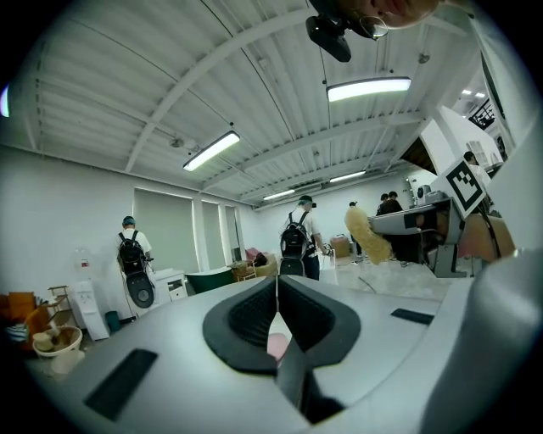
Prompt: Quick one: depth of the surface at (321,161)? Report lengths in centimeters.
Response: 326.2 centimeters

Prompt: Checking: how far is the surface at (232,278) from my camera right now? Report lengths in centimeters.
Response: 307.6 centimeters

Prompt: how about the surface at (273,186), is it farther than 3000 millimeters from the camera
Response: yes

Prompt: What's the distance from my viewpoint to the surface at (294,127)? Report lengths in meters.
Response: 1.917 meters

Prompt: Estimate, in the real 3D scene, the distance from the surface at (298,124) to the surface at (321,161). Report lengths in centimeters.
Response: 167.9 centimeters

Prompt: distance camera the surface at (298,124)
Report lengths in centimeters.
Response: 184.9 centimeters

